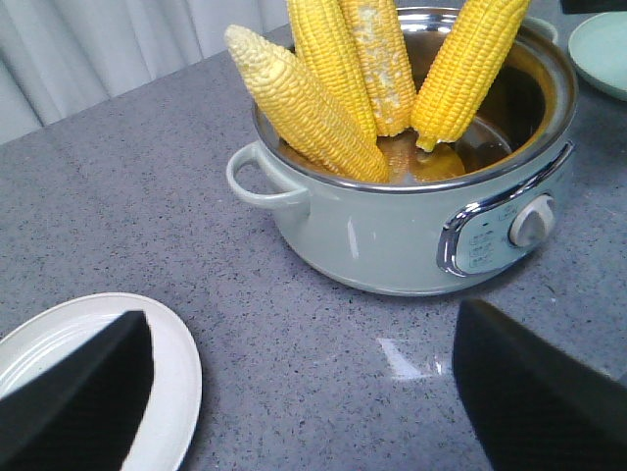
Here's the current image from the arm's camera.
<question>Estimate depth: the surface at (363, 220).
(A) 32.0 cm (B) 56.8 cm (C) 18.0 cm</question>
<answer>(A) 32.0 cm</answer>
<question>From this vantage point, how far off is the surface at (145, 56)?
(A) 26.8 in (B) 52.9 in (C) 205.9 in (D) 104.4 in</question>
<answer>(A) 26.8 in</answer>
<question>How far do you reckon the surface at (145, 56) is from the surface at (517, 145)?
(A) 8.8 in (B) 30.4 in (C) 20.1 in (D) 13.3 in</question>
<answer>(C) 20.1 in</answer>
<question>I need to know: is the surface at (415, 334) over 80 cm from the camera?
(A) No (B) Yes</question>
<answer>(A) No</answer>
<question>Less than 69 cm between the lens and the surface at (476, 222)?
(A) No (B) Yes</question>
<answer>(B) Yes</answer>
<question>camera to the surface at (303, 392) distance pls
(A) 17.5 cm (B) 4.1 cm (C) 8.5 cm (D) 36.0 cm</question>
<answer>(D) 36.0 cm</answer>
